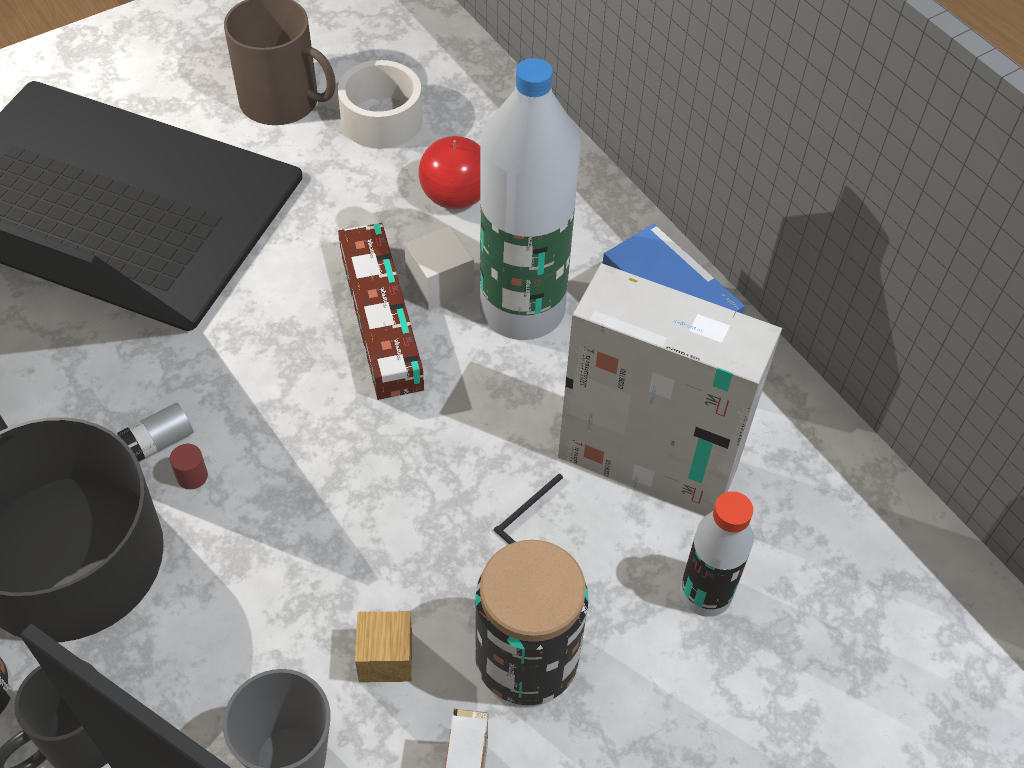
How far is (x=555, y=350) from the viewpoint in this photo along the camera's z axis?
4.204 feet

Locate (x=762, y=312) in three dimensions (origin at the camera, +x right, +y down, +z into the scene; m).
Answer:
(0.257, -0.073, 1.311)

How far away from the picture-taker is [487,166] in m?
1.119

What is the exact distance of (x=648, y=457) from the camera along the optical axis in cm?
114.1

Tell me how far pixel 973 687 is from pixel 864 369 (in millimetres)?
302

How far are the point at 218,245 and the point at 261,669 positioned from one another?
1.548 feet

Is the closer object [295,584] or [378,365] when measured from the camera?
[295,584]

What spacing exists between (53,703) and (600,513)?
49.4 cm

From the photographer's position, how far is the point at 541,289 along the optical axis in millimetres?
1227

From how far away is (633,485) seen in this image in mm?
1188

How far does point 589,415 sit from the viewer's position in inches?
44.53

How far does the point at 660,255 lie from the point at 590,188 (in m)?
0.195

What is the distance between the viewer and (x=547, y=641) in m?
0.969

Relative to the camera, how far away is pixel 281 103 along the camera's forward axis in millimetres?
1432

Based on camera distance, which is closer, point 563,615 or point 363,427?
point 563,615

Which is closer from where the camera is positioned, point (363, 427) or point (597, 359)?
point (597, 359)

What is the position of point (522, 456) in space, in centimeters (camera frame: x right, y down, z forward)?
(1.0, 6.8, 120.8)
